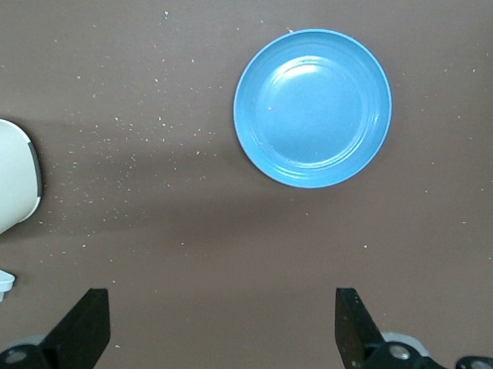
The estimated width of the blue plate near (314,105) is one hundred ninety-eight millimetres.
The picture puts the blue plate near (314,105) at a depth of four hundred ninety-six millimetres.
